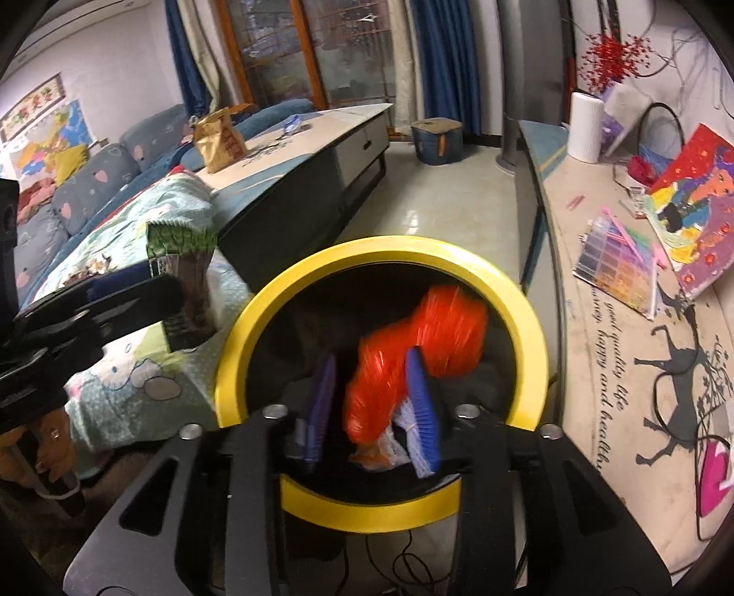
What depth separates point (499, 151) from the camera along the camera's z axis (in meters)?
1.585

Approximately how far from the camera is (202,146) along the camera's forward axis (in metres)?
0.899

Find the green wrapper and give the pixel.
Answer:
(184,257)

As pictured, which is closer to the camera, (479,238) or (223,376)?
(223,376)

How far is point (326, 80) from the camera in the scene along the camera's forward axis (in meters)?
1.914

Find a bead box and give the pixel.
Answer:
(614, 265)

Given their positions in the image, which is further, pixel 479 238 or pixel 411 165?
pixel 411 165

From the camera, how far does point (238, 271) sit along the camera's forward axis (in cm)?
67.9

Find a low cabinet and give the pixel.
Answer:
(610, 321)

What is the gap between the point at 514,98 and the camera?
1088mm

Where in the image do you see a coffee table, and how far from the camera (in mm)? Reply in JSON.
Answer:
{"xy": [298, 141], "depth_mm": 985}

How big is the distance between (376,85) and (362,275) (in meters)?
2.257

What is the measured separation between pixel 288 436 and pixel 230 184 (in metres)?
0.933

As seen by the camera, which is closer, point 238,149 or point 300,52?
point 238,149

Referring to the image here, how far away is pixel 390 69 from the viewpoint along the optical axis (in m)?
1.692

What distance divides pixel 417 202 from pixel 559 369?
1165 mm

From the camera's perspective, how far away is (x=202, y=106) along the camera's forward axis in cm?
186.5

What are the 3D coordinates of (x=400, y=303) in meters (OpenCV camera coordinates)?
(0.038, 0.013, 0.322)

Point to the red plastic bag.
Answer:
[430,338]

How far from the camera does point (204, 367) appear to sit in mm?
202

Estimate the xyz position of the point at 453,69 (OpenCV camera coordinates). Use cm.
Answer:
(53.3, -137.4, 128.6)

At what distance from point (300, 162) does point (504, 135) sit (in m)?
1.227
